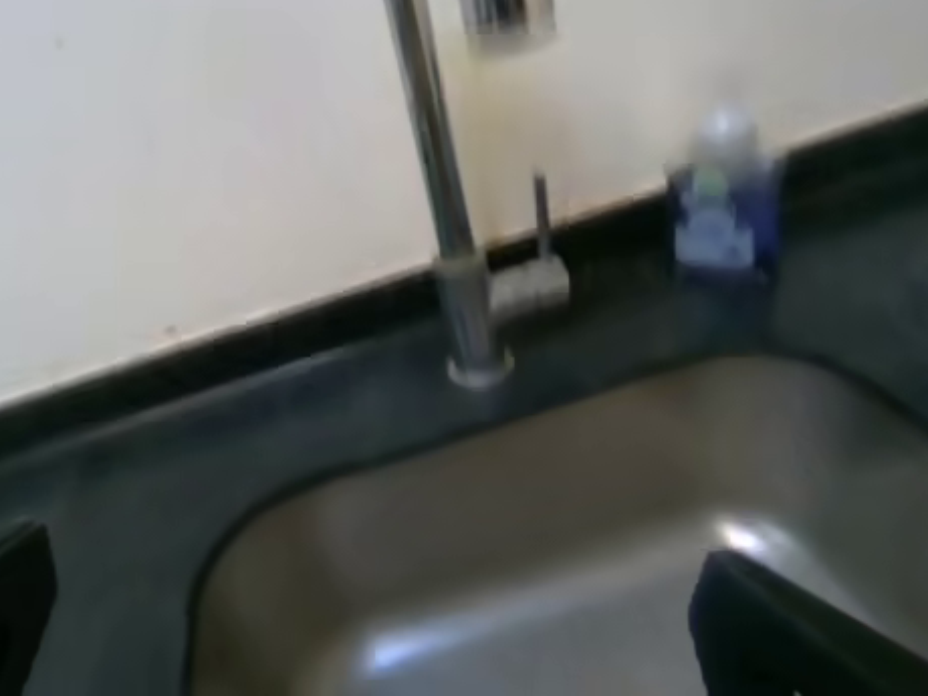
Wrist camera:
Q: Taking error as where the robot ended minus where it should be, in image x increasing rightward: if it should be at the faucet but ended at the soap bottle located at (723, 184), is the error positive or negative?
A: positive
Q: Suppose the soap bottle located at (723, 184) leans over sideways onto the faucet. Which side of the soap bottle located at (723, 184) should be propped, left or right, camera's view?
A: left
Q: In a Cartesian frame with y pointing up over the image, would subtracting the y of the faucet from the y of the soap bottle located at (723, 184) give a positive or negative number?
A: positive
